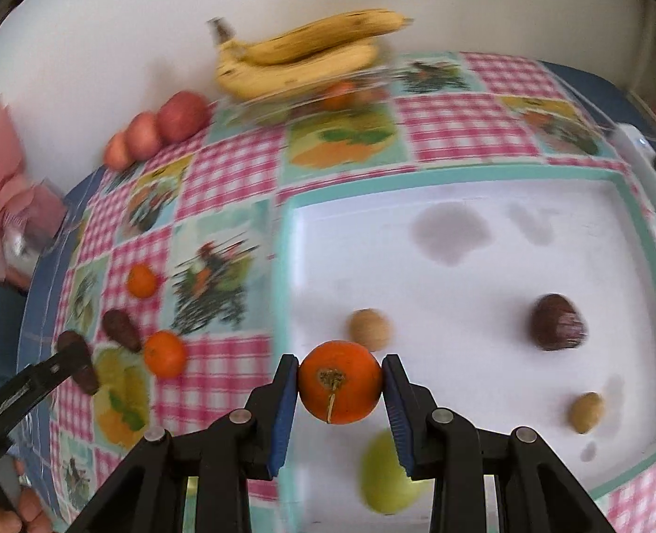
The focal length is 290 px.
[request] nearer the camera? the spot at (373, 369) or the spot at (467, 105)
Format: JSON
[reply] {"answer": "spot at (373, 369)"}
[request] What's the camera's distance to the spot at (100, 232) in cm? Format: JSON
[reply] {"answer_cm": 33.3}
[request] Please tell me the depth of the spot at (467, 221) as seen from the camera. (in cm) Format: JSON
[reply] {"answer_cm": 19.1}
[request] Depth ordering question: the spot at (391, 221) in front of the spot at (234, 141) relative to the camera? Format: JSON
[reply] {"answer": true}
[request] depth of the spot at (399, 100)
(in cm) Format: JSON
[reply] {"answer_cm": 27.8}
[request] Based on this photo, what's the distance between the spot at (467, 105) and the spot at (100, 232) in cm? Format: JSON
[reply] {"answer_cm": 51.4}
